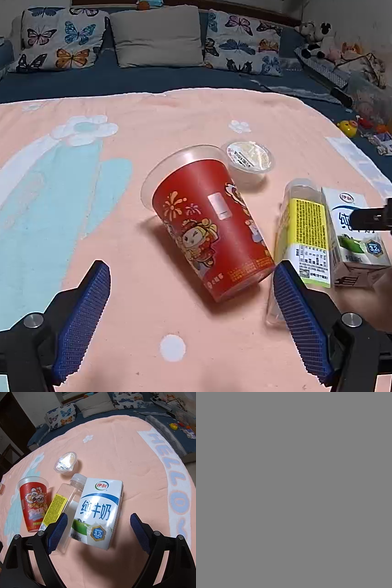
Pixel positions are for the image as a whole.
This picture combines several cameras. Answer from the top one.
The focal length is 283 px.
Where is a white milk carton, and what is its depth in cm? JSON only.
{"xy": [355, 238], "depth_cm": 24.1}
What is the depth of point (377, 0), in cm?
135.6
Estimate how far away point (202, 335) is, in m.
0.203
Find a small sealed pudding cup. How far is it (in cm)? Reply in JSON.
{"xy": [248, 160], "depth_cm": 33.5}
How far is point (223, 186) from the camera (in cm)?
22.9
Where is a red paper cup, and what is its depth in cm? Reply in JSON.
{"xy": [213, 229], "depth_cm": 20.7}
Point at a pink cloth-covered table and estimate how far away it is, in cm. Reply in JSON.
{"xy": [7, 211], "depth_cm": 26.8}
